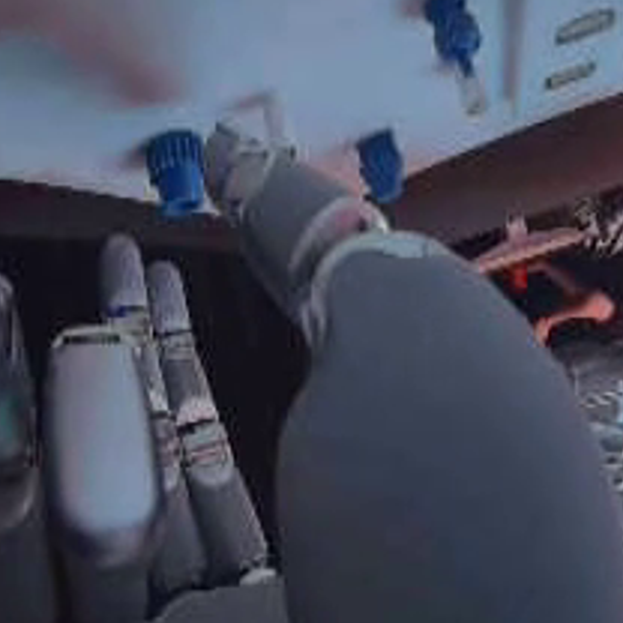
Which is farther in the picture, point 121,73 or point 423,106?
point 423,106

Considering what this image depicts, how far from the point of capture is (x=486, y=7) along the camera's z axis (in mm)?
112

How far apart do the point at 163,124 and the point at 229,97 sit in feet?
0.08

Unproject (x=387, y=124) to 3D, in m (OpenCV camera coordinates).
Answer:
(0.036, -0.071, 0.182)

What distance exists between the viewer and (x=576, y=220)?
4.448 ft

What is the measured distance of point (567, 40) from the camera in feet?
0.40

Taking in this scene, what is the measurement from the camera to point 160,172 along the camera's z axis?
0.439 feet

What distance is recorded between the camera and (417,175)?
266 millimetres

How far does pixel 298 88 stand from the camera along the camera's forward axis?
0.442ft

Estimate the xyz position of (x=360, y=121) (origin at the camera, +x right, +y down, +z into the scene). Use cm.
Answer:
(2.2, -6.8, 17.2)

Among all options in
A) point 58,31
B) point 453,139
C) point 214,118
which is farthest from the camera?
point 453,139

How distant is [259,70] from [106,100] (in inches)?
1.86

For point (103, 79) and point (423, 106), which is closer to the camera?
point (103, 79)

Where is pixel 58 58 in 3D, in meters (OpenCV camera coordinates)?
(-0.062, -0.052, 0.081)

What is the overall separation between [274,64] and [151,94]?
0.126 feet

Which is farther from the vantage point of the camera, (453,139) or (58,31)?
(453,139)

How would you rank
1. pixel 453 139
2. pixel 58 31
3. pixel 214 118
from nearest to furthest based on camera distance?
pixel 58 31
pixel 214 118
pixel 453 139

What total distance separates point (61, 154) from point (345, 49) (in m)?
0.10

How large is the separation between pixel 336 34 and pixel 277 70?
0.84 inches

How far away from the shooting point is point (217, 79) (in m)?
0.12

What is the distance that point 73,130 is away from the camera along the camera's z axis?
0.359ft

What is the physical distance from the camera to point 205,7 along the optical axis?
8.7 cm

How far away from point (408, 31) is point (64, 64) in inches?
4.04
